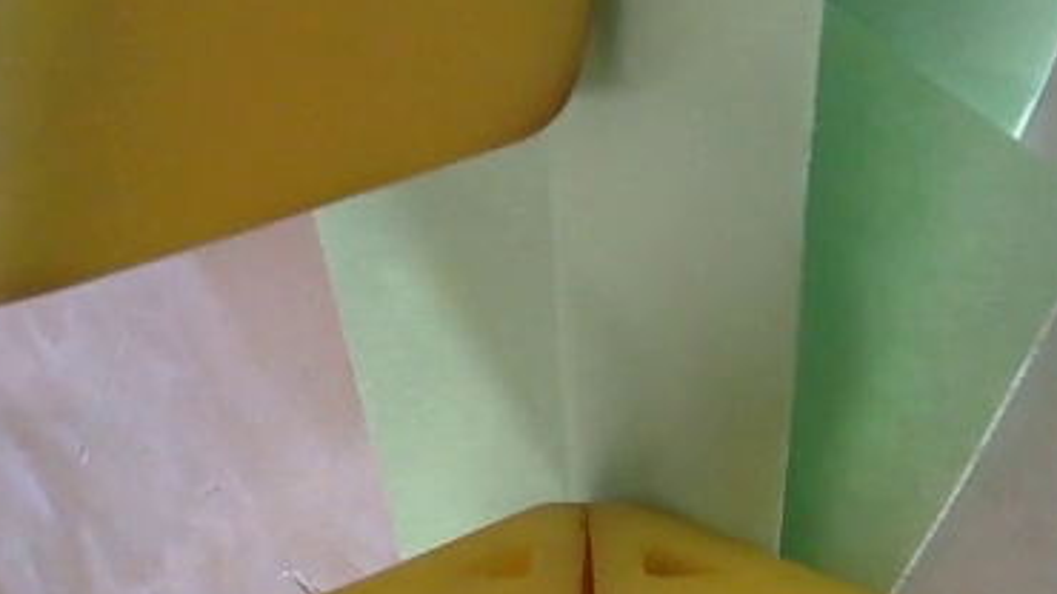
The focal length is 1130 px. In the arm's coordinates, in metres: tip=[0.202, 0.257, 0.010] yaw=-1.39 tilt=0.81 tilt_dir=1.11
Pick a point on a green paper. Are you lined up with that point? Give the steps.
Green paper: at (947, 252)
Going straight down, the gripper lands at: (627, 550)
Offset right in the image: about 0.030 m
Offset up in the image: about 0.028 m
Image right, in the arm's axes = (cos(yaw), sin(yaw)) = (cos(-1.39), sin(-1.39)) = (0.180, -0.984)
Image up, in the arm's axes = (-sin(yaw), cos(yaw)) = (0.984, 0.180)
Move = offset right * image right + offset up * image up = 0.030 * (0.180, -0.984) + 0.028 * (0.984, 0.180) = (0.033, -0.024) m
New position = tip + move = (0.202, 0.257) + (0.033, -0.024) = (0.235, 0.233) m
Length of the move = sqrt(0.033^2 + (-0.024)^2) = 0.041 m
Lined up (within 0.02 m)? 0.041 >= 0.02, so no
